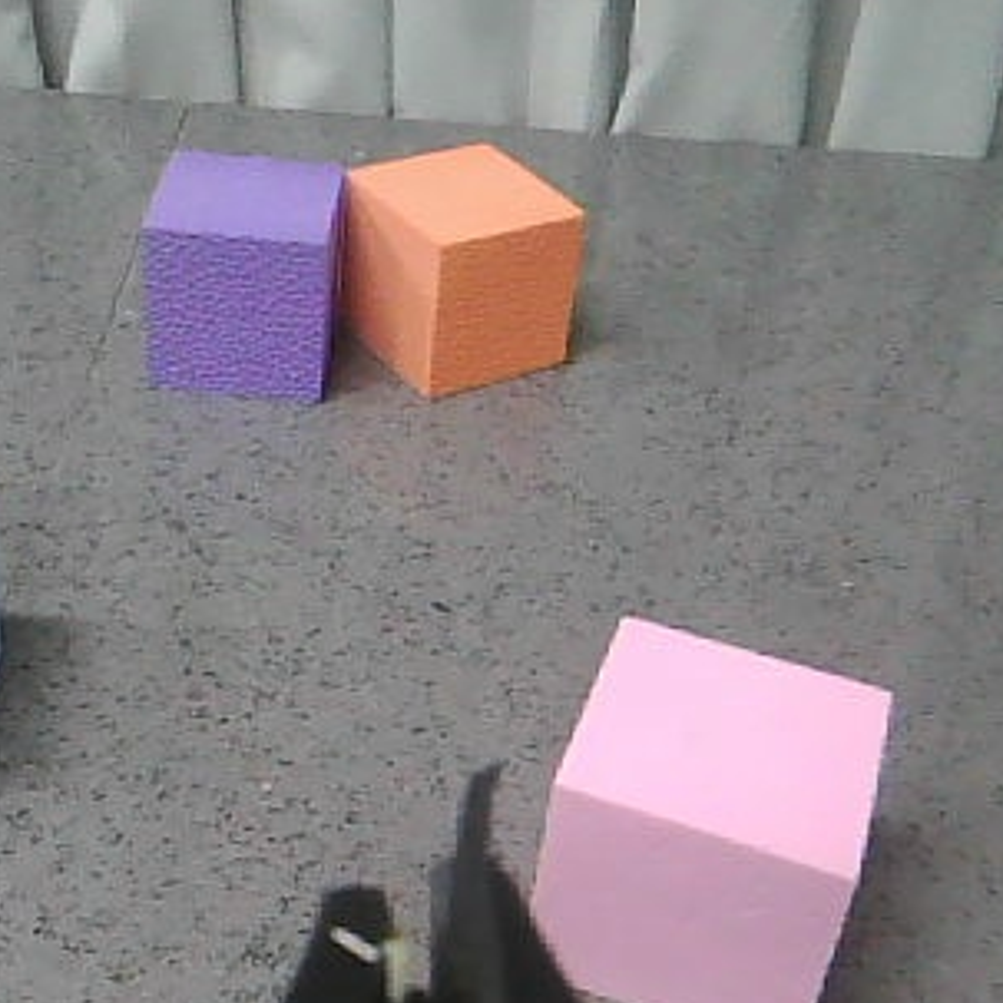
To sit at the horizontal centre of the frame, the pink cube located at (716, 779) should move left.
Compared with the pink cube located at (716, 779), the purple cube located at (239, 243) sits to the left in the photo.
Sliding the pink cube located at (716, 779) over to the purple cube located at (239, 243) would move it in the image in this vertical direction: up.
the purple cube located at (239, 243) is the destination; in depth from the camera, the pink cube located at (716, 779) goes farther
